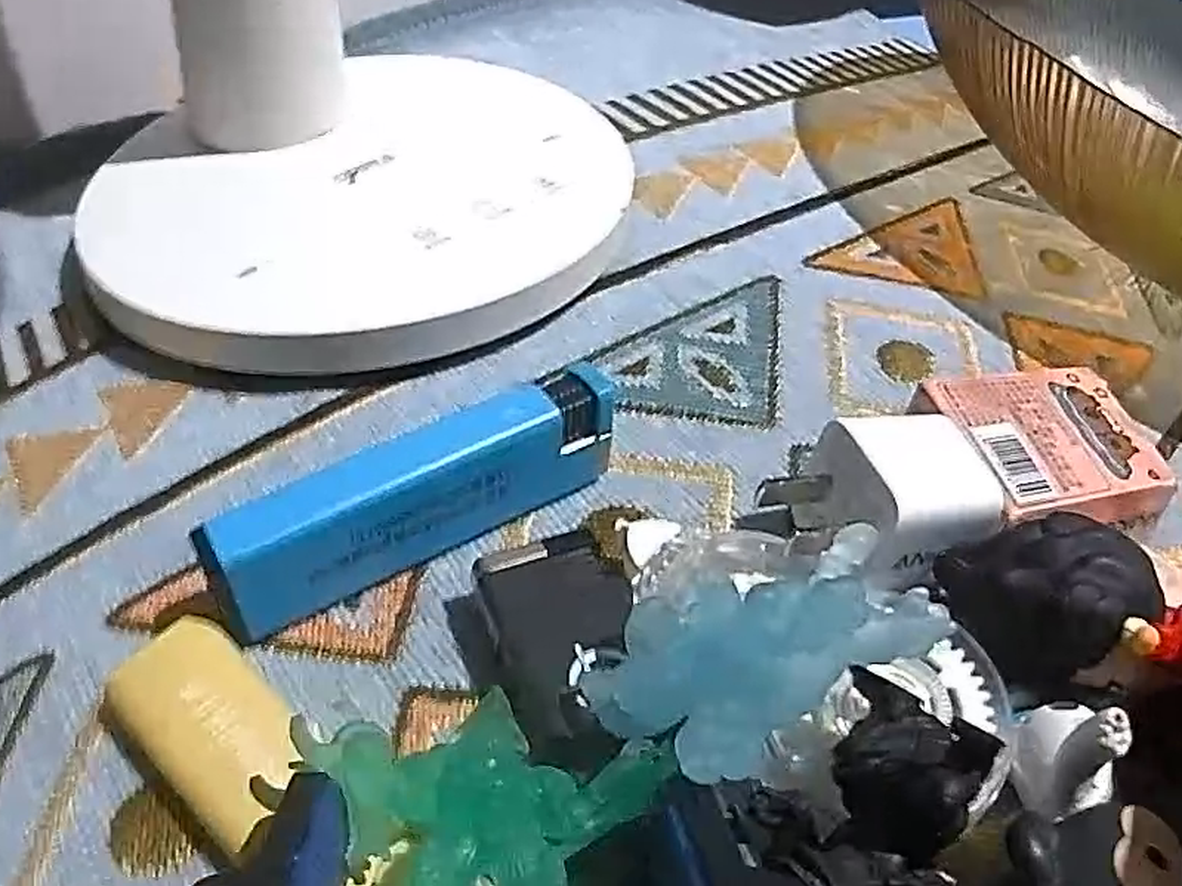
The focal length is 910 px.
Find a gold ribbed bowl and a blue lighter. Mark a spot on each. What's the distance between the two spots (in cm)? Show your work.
Gold ribbed bowl: at (1179, 139), depth ~ 16.1 cm
Blue lighter: at (391, 506), depth ~ 15.3 cm
Difference in the image plane ~ 21.3 cm
Depth difference = 16.1 - 15.3 = 0.8 cm
Distance = sqrt(difference in the image plane**2 + depth difference**2) = sqrt(21.3**2 + 0.8**2) = 21.3 cm
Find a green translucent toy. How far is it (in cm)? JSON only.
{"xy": [481, 833], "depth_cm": 11.7}
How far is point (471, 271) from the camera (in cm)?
19.9
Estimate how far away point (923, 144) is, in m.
0.286
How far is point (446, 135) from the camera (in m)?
0.238
